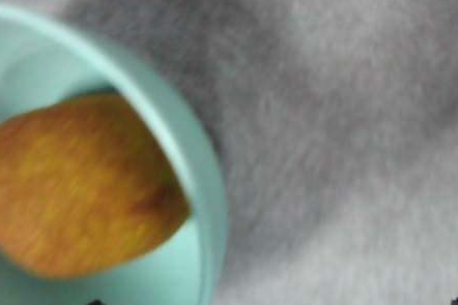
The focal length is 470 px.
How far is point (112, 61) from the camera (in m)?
0.104
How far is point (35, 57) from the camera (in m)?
0.143
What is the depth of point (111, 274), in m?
0.185
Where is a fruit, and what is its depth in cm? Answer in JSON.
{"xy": [77, 192], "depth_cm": 13.2}
